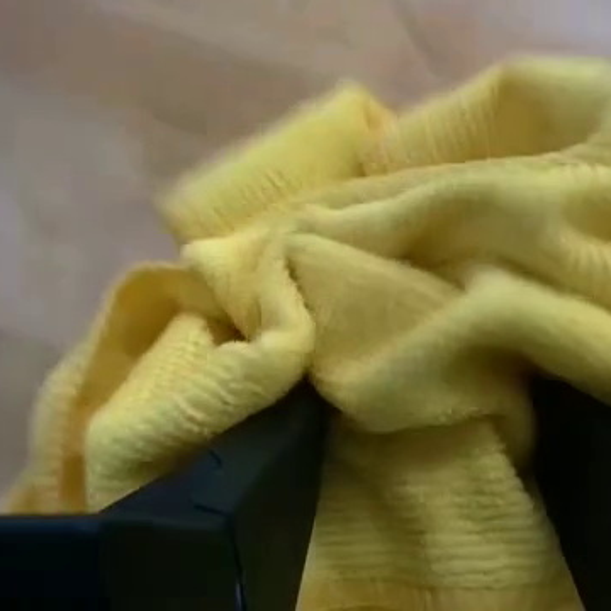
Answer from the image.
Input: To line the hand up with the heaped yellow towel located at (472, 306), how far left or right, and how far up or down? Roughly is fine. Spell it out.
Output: four millimetres right / twenty-six millimetres up
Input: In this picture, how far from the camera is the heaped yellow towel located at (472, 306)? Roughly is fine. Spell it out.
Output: eighty-six millimetres
